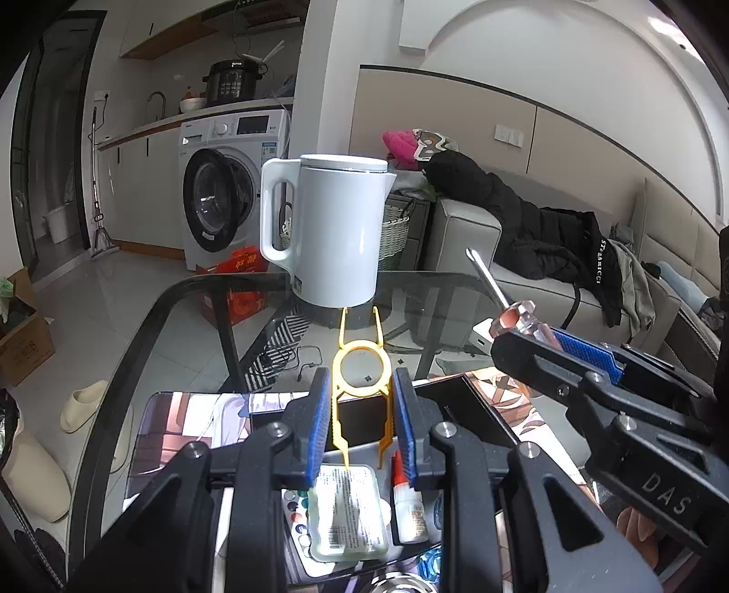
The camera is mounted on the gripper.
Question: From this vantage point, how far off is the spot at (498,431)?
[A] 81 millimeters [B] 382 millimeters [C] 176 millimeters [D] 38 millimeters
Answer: C

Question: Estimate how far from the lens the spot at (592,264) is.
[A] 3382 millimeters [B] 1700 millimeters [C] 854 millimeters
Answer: C

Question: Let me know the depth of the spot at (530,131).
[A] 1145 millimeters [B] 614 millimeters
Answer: A

